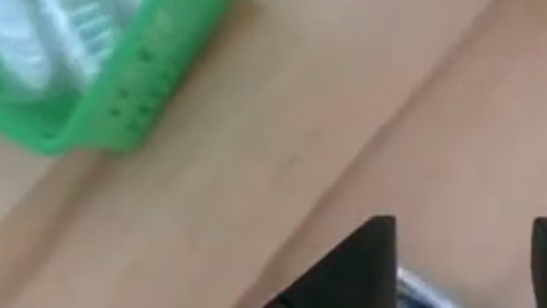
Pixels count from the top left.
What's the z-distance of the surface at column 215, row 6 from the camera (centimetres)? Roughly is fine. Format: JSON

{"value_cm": 26}

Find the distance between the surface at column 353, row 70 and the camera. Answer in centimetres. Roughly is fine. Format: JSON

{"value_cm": 25}

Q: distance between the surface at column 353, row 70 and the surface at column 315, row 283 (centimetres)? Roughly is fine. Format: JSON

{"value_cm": 17}

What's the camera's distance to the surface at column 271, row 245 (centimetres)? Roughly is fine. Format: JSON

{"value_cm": 24}

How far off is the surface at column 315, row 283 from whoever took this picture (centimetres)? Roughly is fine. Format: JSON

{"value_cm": 8}

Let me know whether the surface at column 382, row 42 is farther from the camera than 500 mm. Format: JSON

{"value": false}

